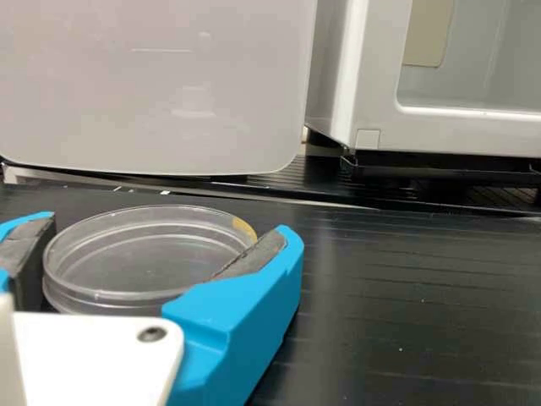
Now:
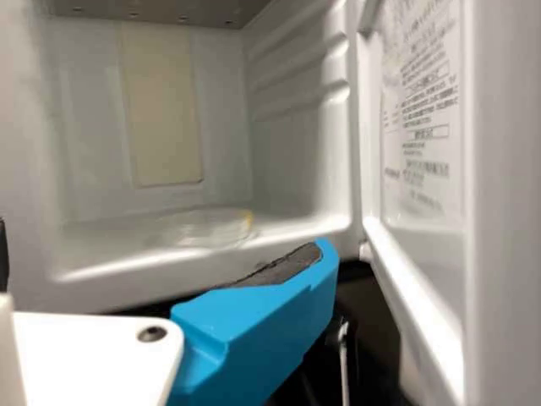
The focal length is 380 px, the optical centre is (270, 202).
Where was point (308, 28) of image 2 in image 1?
out of view
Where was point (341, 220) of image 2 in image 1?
out of view
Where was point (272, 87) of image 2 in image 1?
out of view
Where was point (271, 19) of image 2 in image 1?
out of view
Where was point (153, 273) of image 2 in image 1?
[472, 124]
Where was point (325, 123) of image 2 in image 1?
out of view
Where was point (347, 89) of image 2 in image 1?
out of view
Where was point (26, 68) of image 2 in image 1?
out of view
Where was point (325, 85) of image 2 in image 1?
out of view
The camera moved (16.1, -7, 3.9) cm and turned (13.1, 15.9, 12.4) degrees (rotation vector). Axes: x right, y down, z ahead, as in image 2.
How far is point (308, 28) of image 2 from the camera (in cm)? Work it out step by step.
Same point in image 1: out of view, so can't triangulate
Depth by eye ≈ 40.3 cm
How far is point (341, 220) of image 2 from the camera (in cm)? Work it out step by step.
Same point in image 1: out of view, so can't triangulate
Depth by eye ≈ 38.8 cm
